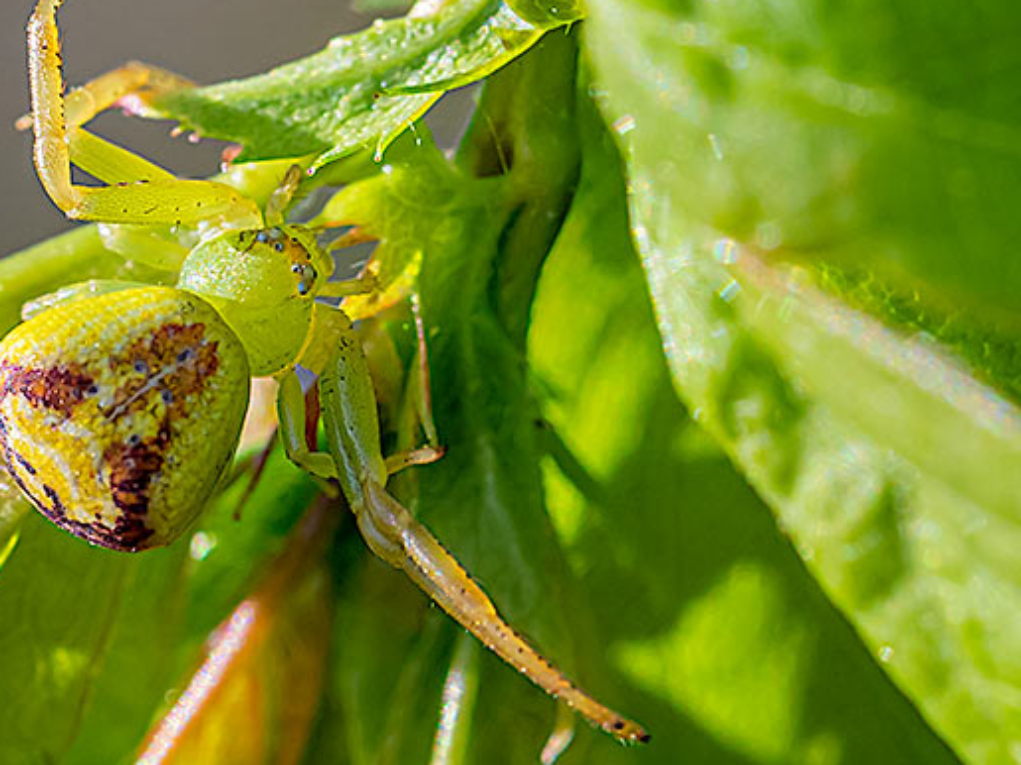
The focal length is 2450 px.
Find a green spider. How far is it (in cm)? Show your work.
Position in the image: (197, 353)
Edge pixels: (32, 16), (619, 736)
Span in pixels = sqrt((619 - 32)^2 + (736 - 16)^2) = 929 px
Actual span: about 1.7 cm
Distance = focal length * actual span / span in pixels = 2450 * 1.7 / 929 = 4.5 cm
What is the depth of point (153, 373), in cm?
4.3
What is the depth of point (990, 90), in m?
0.03
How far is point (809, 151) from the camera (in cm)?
3.3
